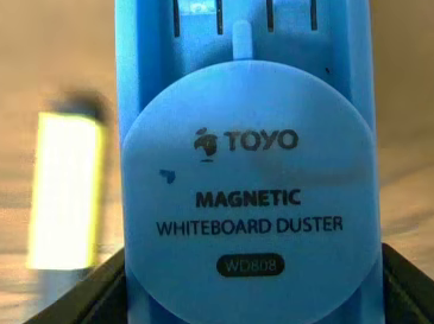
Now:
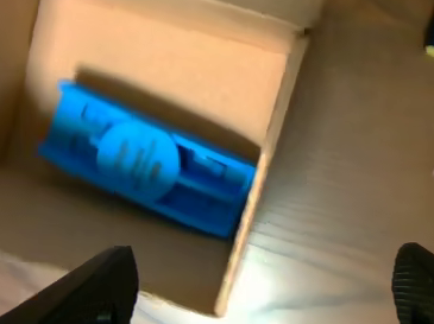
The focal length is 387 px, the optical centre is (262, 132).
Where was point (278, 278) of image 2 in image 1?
out of view
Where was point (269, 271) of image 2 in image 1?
out of view
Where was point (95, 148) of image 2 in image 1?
out of view
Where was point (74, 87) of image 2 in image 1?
out of view
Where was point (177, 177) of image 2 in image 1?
out of view
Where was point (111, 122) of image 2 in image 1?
out of view
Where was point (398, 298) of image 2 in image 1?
on the gripper
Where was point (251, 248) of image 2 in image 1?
out of view
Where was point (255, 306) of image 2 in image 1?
out of view
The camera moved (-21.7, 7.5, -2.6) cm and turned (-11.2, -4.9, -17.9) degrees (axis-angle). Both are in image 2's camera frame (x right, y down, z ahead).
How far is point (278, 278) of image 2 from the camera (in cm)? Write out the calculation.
Same point in image 1: out of view, so can't triangulate
Estimated depth ≈ 27.5 cm
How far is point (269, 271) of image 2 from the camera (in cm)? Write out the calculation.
Same point in image 1: out of view, so can't triangulate
Estimated depth ≈ 27.5 cm
